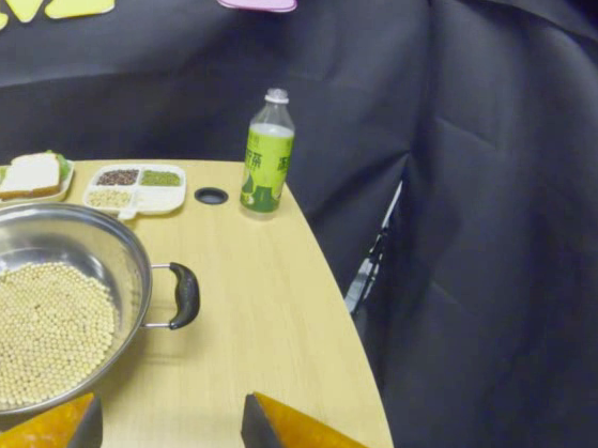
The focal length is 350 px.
Say which is nearer to the lens: pixel [312, 282] or pixel [62, 118]. -> Pixel [312, 282], I think.
How much distance lies between pixel [115, 184] and pixel [78, 236], point to point? -> My estimate is 8.1 inches.
Less than 43 inches from the camera: is that where pixel [115, 184] is? -> Yes.
Of the two, pixel [78, 236] and pixel [428, 227], which one is farther back? -> It's pixel [428, 227].
For this image, determine the depth of pixel [134, 415]. -> That's 8.5 inches.
How far does pixel [62, 118] sit from pixel [428, 227]? -> They're about 35.6 inches apart.
